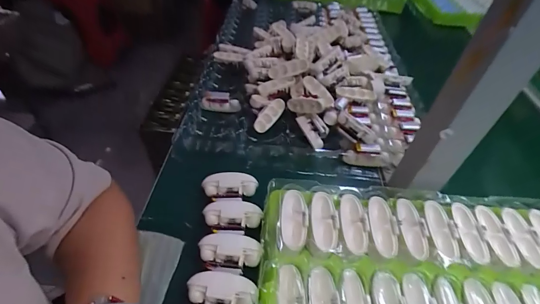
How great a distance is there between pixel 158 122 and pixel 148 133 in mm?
74

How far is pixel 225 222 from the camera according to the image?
324 millimetres

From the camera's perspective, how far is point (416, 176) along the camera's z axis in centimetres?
32.6

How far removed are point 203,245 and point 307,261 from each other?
0.10 meters

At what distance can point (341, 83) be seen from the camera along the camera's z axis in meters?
0.48

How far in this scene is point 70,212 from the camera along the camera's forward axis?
0.25 meters

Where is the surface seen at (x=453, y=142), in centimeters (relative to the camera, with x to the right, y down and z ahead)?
(17.9, -1.0, 28.9)

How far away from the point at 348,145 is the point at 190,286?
279 millimetres

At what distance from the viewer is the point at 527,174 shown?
2.341ft

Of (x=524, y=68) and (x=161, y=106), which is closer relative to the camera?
(x=524, y=68)

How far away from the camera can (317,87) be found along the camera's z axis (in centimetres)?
45.9

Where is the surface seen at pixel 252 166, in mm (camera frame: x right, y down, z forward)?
(-24, 20, 399)

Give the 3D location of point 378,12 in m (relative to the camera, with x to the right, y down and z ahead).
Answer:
(0.297, -0.380, 0.806)

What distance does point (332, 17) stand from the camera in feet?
2.36

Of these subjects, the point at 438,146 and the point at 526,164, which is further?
the point at 526,164

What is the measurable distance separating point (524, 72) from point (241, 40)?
522mm

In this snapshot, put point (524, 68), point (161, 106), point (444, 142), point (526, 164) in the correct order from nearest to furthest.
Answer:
point (524, 68) → point (444, 142) → point (526, 164) → point (161, 106)

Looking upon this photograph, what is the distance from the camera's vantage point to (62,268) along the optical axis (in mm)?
249

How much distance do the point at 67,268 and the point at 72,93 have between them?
1.80 metres

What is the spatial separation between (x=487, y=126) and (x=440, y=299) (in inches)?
6.55

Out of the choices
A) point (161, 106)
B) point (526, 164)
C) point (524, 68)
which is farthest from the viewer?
point (161, 106)

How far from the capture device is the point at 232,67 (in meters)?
0.55

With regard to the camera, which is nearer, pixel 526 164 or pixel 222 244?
pixel 222 244
